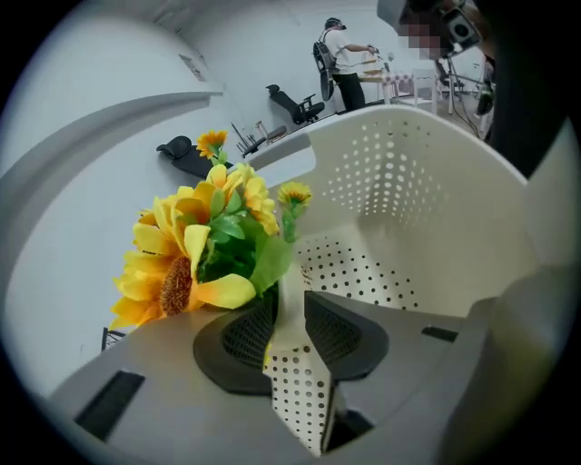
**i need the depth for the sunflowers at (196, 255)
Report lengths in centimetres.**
I'd say 7.0 centimeters.

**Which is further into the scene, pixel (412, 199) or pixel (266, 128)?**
I'd go with pixel (266, 128).

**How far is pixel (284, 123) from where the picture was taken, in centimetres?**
That's 215.6 centimeters.

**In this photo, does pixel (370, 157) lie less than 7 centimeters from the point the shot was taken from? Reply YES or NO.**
NO.

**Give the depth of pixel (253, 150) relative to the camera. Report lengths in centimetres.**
Somewhere near 106.1 centimeters.

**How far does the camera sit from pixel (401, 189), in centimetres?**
It's 10.8 centimeters away.

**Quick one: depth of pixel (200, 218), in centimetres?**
The depth is 9.0 centimeters.

